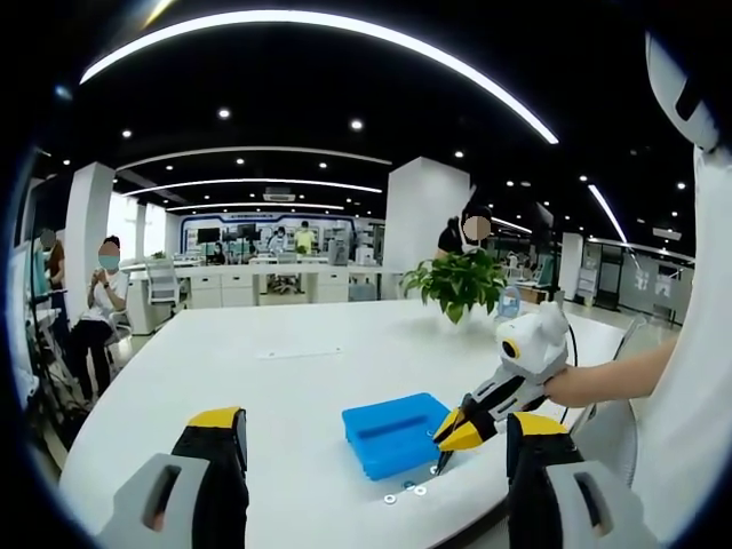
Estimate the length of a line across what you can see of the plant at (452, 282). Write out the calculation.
Actual span ≈ 22.5 cm
Endpoints: (445, 256), (462, 316)
Span in the image = √((462 − 445)² + (316 − 256)²) = 62 px
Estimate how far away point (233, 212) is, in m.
5.117
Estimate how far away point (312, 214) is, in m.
5.539
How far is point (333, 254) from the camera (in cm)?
342.8
